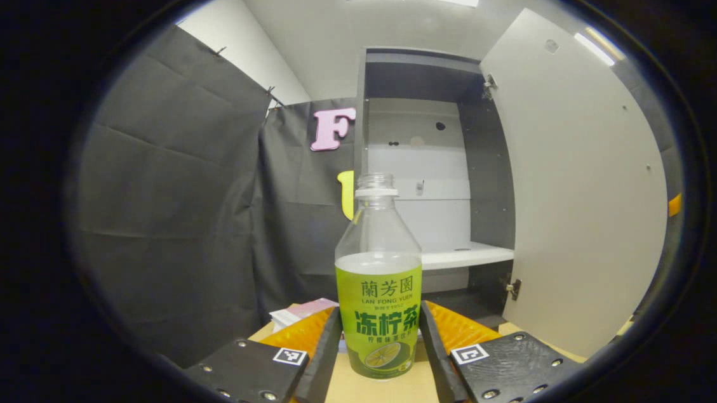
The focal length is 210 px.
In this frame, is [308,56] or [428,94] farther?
[308,56]

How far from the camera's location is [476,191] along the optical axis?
0.586m

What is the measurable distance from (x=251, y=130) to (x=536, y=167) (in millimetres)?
1432

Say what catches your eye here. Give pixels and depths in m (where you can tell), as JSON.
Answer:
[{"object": "clear bottle", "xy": [378, 285]}, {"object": "white shelf", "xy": [467, 255], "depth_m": 0.384}, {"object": "open cabinet", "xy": [423, 158], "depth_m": 0.670}, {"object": "cabinet door", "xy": [578, 190]}]

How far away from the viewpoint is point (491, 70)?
360 mm

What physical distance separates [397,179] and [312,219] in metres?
0.561

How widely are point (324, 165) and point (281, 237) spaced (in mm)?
517

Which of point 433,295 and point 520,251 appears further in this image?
point 433,295

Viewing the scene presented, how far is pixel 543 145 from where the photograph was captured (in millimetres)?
253

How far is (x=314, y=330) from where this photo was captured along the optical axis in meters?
0.101

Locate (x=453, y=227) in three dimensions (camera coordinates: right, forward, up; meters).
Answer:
(0.322, 0.630, -0.103)

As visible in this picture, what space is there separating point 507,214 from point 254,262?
1168 mm

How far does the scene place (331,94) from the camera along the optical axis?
2989 millimetres

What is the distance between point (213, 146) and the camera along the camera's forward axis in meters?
0.816

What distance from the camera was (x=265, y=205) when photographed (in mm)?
1078

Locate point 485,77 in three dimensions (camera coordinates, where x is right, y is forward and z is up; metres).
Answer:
(0.367, 0.403, 0.422)

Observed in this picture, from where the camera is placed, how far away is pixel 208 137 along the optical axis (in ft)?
2.554

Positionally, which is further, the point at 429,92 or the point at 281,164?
the point at 281,164
